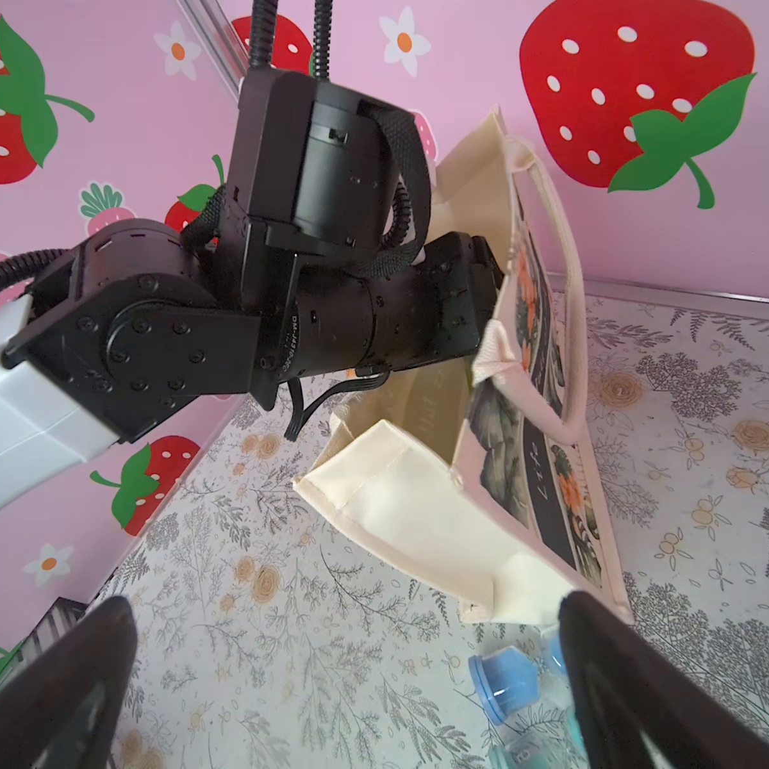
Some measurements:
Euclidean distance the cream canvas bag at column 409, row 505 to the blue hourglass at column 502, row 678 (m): 0.181
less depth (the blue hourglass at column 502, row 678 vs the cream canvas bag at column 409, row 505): cream canvas bag
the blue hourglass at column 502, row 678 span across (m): 0.051
